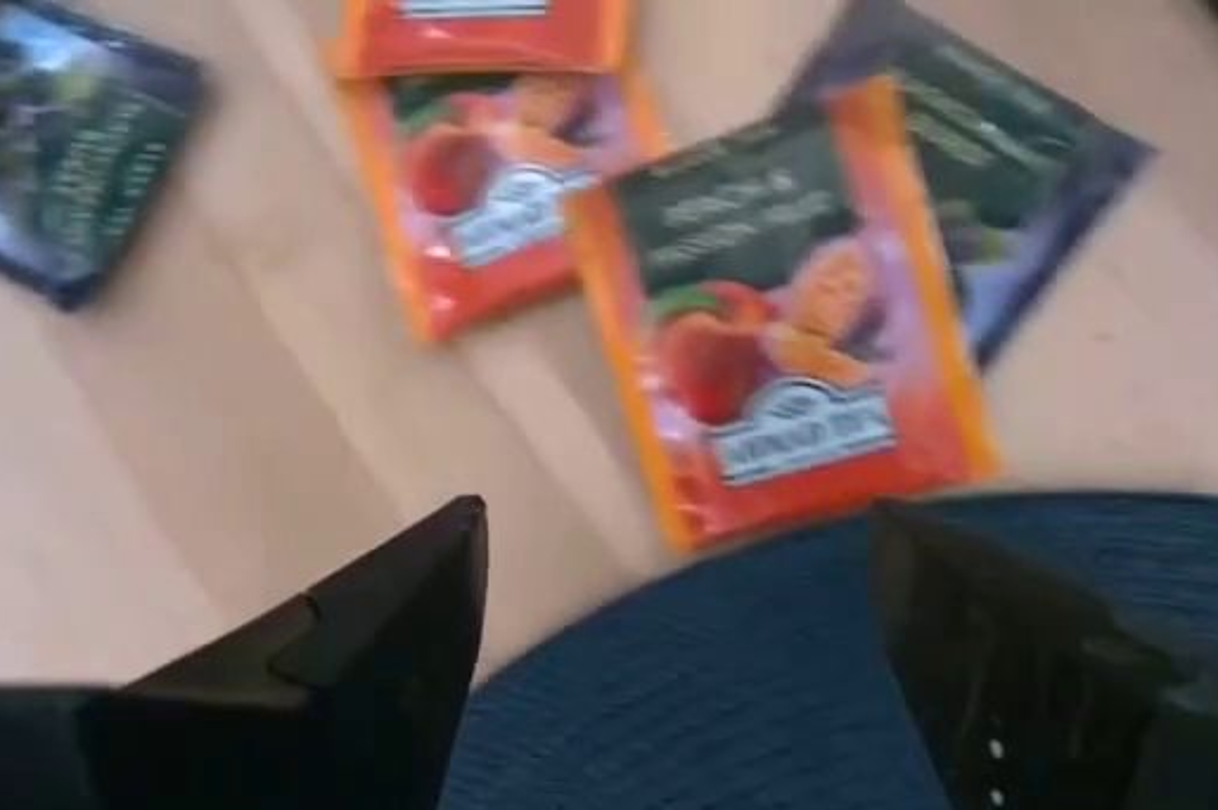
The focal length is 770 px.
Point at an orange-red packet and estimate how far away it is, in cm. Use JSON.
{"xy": [761, 256], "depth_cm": 14.6}
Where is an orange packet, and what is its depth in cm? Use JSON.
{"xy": [408, 36], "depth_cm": 16.4}
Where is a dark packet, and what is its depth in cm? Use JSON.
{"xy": [72, 105], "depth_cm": 17.9}
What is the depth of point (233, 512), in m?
0.171
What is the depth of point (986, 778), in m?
0.078
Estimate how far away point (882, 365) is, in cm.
14.4
